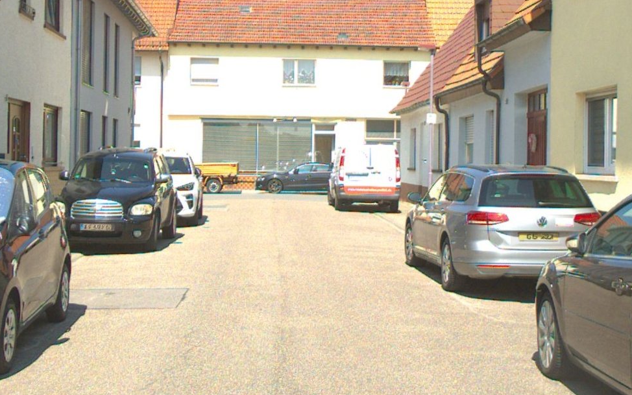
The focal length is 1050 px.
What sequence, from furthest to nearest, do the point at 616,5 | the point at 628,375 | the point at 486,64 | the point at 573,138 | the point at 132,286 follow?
1. the point at 486,64
2. the point at 573,138
3. the point at 616,5
4. the point at 132,286
5. the point at 628,375

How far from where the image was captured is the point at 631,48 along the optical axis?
14435 millimetres

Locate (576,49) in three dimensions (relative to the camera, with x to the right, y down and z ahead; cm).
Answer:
(422, -229, 1698)

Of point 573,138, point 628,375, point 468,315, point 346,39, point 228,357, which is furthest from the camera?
point 346,39

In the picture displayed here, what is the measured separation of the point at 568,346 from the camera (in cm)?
743

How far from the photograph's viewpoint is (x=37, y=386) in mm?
7228

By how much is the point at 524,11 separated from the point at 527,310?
37.3 feet

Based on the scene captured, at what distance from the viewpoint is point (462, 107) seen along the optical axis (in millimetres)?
27446

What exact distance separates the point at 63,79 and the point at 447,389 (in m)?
18.6

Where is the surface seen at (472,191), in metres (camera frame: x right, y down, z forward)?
(1.80, -0.06, 12.13)

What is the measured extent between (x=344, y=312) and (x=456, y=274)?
229 centimetres

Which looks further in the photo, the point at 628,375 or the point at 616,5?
the point at 616,5

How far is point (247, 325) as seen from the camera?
9612 millimetres

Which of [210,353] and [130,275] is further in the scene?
[130,275]

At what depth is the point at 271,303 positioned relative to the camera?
1110 centimetres

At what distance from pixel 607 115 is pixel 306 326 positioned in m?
8.20

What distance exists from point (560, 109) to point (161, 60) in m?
32.8

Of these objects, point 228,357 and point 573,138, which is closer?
point 228,357

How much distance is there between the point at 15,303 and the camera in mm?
7715

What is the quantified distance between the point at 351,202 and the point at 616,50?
16.1 meters

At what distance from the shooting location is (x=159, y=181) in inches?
703

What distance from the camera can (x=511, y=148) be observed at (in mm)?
21722

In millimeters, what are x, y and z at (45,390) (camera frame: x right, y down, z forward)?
(-1818, 1235, 7058)
